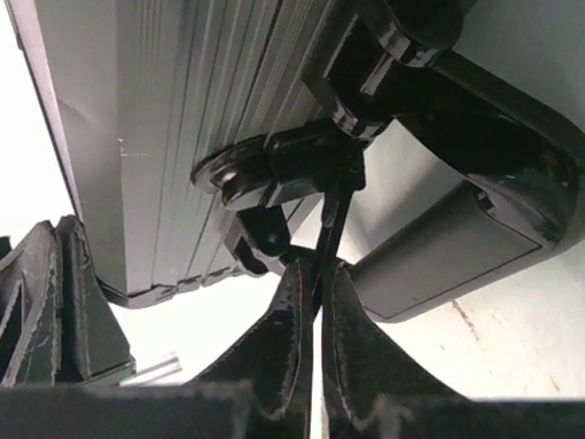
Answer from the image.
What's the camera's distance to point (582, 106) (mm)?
120
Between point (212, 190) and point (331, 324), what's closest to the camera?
point (331, 324)
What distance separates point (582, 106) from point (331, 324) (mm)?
72
